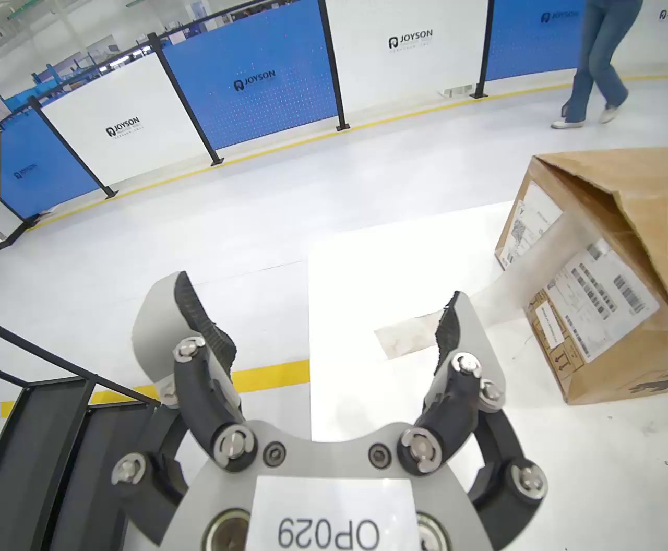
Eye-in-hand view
Length of the straight line joining pixel (216, 107) and the box at (589, 271)?
Answer:
303.0 cm
Length of the straight line joining pixel (206, 299) and pixel (150, 81)?
Answer:
228.3 cm
Length of the straight line joining pixel (322, 256) and pixel (379, 249)?
Answer:
10.5 cm
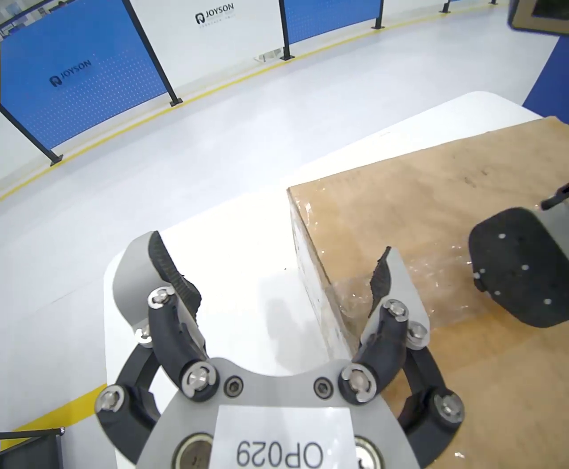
Length of the straight line joining pixel (194, 92) and the box at (444, 199)?
Answer:
294.6 cm
Length of the straight line joining pixel (288, 127) and pixel (83, 318)?
Answer:
181.1 cm
Length of the straight line joining pixel (63, 248) and pixel (84, 442)?
Answer:
116.0 cm
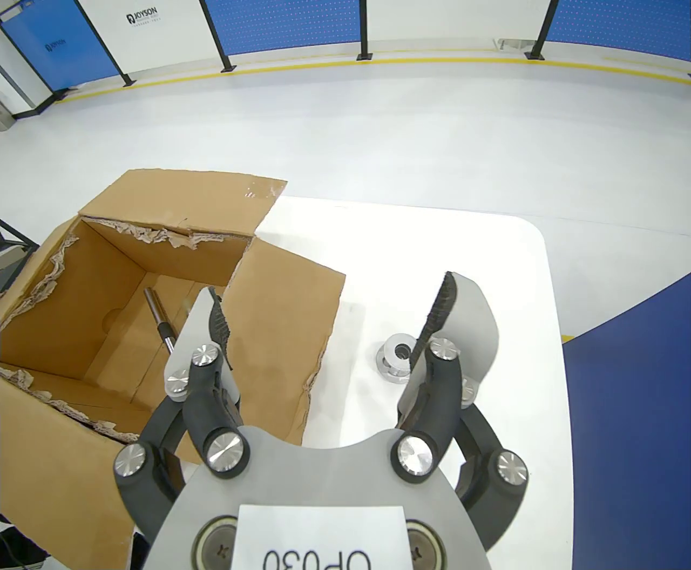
Length of the straight line joining pixel (500, 164) and the metal spool at (397, 353)?
Answer:
156.7 cm
Length of the straight line joining pixel (465, 157) and pixel (324, 309)?
Answer:
157.9 cm
Length of the straight line joining pixel (74, 80) and pixel (303, 47)?
Answer:
296.9 cm
